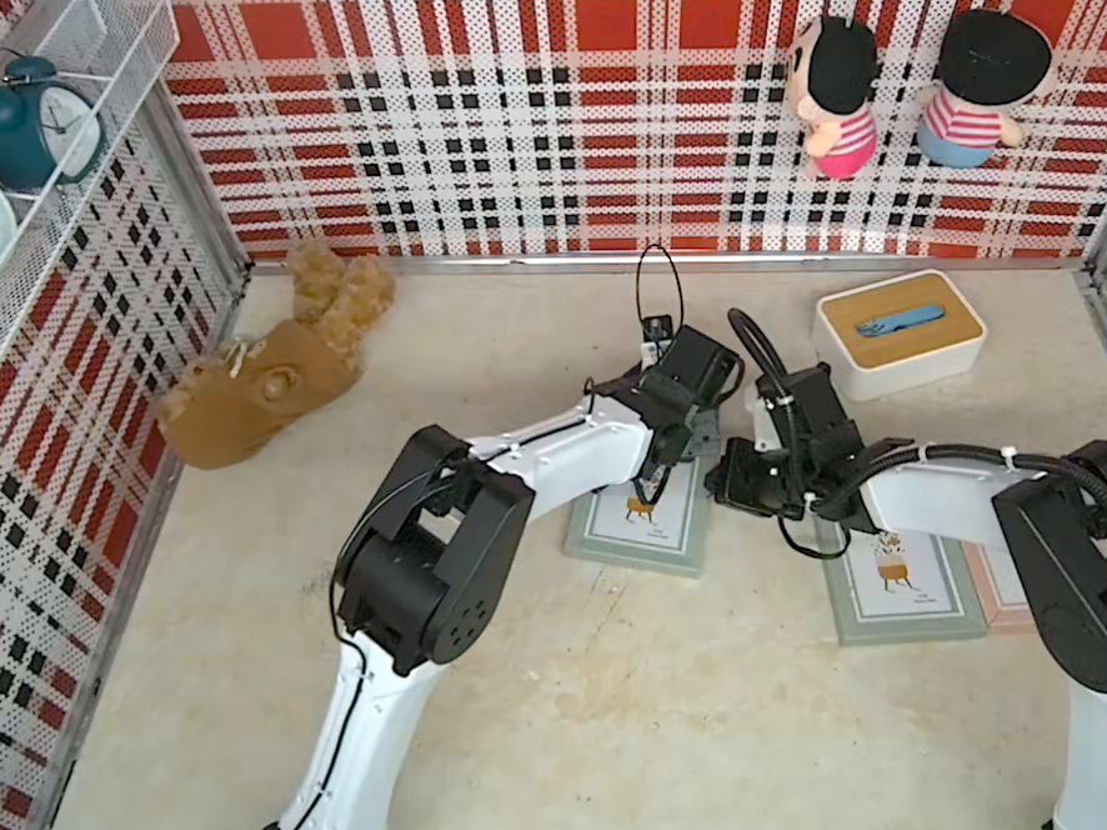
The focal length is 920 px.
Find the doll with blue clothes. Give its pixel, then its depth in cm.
(968, 109), 99.0 cm
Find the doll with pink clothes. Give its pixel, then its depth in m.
(831, 91), 0.951 m
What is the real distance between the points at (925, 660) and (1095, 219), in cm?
66.8
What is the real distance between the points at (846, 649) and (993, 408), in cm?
36.5
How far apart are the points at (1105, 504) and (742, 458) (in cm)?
37.4
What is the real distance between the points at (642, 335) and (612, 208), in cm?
35.7
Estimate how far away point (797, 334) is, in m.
1.159
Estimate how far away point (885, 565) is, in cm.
94.8
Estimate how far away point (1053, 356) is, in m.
1.132
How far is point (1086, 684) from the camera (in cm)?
54.4
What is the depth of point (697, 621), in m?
0.917
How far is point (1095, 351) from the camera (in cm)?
114.9
